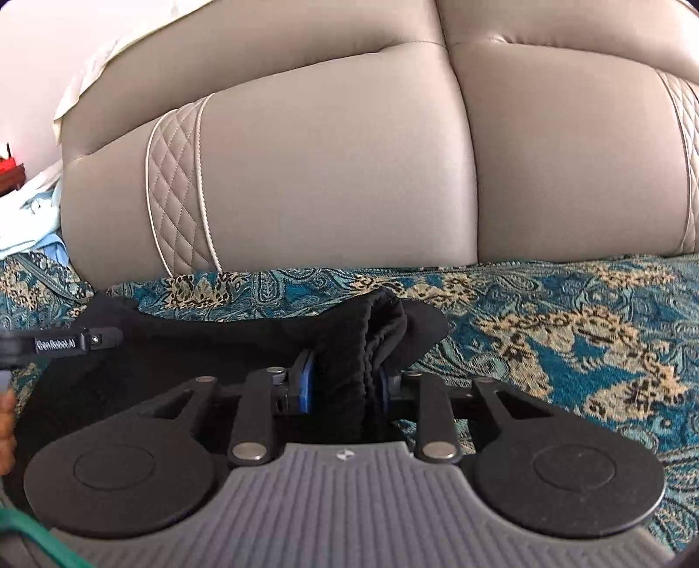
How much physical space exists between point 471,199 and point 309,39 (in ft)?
0.96

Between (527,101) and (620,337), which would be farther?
(527,101)

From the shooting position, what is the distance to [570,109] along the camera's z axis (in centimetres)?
26.2

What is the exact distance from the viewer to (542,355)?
15.7 centimetres

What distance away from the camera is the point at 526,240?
1.017 ft

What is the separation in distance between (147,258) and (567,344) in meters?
0.48

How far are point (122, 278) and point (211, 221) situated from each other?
199 millimetres

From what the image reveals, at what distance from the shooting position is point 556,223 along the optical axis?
293 mm

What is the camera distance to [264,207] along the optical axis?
0.36 m

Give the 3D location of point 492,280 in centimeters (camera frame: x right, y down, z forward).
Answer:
(12.2, 0.4, 25.1)

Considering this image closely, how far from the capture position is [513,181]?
0.30 metres

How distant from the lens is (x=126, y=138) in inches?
15.54

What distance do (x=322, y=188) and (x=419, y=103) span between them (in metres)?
0.14

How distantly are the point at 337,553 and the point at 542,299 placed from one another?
0.23m

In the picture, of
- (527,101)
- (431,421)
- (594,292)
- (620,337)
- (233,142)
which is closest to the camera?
(431,421)

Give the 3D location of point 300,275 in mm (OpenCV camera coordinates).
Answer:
(-42, 0, 304)

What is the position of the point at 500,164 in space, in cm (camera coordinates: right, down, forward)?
(16.5, -11.8, 30.3)

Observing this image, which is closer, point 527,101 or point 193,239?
point 527,101

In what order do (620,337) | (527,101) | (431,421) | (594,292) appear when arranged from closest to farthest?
(431,421), (620,337), (594,292), (527,101)

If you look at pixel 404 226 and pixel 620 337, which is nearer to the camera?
pixel 620 337

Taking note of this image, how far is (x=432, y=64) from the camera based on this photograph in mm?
304

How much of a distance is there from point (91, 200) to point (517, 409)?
0.59 meters

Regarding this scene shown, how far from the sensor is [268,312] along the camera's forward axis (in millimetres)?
265
